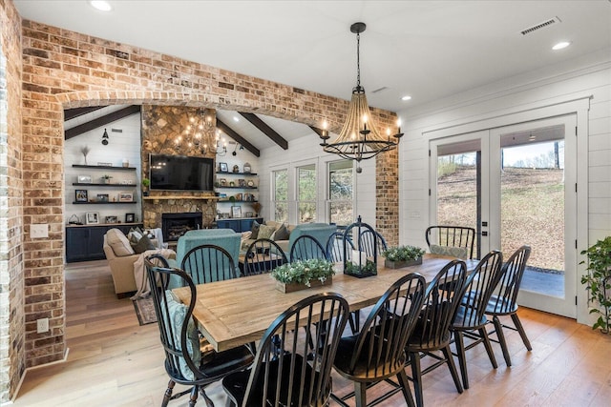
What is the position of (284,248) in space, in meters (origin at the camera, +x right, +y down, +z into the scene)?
(-0.39, 0.82, 5.72)

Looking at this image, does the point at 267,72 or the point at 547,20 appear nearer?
the point at 547,20

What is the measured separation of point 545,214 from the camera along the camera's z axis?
378 centimetres

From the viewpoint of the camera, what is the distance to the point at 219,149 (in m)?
9.56

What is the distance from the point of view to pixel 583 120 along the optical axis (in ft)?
11.2

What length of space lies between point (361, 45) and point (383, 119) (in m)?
2.28

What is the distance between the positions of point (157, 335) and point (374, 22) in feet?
12.0

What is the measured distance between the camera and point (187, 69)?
11.3 ft

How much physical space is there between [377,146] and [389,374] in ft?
6.19

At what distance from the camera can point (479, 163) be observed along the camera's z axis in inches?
172

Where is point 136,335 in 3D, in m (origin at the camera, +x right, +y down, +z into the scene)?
(-1.74, 1.36, 3.24)

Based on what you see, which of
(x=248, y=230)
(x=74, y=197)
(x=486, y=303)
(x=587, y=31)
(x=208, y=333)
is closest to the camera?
(x=208, y=333)

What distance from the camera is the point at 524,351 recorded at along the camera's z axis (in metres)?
2.86

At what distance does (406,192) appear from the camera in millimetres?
5348

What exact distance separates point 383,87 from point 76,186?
735cm

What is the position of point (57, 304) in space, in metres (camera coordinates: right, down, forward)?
(-2.13, 0.87, 2.69)

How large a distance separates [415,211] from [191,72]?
386 centimetres

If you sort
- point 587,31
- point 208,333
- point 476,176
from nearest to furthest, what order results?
point 208,333, point 587,31, point 476,176

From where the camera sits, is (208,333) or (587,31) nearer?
(208,333)

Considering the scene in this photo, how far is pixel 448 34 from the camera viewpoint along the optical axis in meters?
2.95

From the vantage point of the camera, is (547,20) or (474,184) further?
(474,184)

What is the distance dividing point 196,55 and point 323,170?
445 cm

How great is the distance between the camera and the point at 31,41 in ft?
8.71
